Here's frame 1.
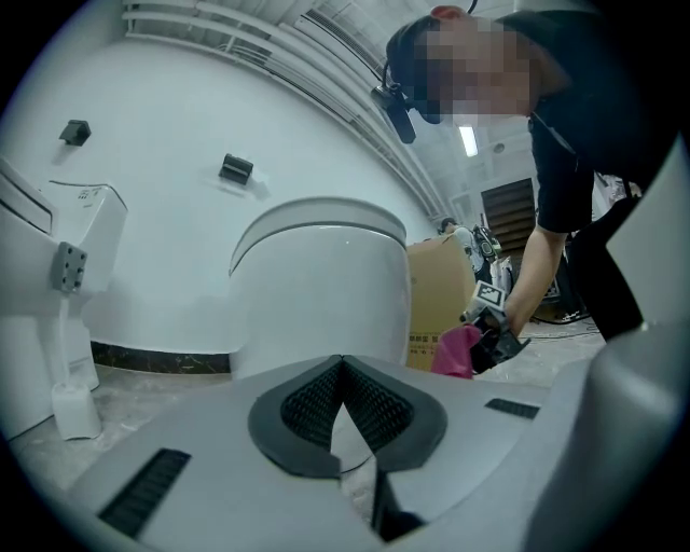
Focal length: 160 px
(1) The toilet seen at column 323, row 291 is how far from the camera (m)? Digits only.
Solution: 0.194
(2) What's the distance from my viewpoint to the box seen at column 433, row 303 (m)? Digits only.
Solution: 0.649
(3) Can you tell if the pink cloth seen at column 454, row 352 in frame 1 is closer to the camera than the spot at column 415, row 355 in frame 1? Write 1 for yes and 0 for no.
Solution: 1
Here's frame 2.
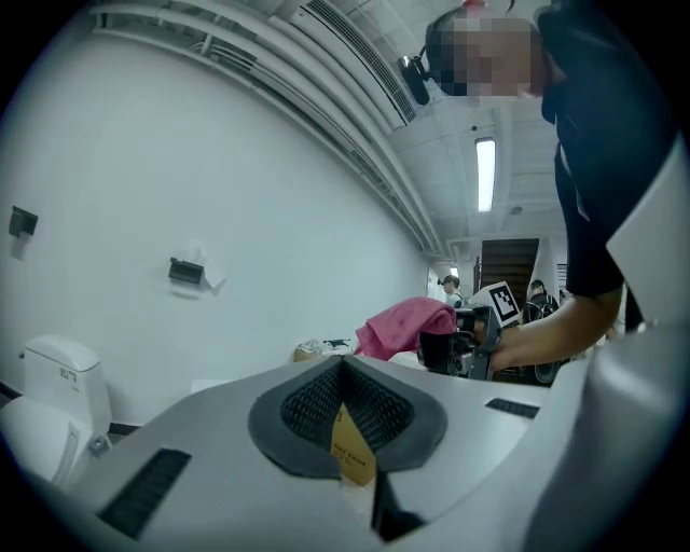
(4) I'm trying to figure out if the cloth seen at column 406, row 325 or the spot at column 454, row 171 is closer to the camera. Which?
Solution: cloth seen at column 406, row 325
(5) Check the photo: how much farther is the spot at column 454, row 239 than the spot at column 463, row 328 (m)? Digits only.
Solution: 2.662
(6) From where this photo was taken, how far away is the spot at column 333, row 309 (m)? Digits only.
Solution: 1.447
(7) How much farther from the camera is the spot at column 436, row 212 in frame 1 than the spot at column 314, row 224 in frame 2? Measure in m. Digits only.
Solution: 2.038
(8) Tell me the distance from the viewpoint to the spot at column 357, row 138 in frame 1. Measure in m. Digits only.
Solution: 1.714
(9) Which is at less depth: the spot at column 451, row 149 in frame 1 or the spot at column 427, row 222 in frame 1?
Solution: spot at column 451, row 149 in frame 1
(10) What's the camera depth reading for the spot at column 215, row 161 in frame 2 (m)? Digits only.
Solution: 0.707
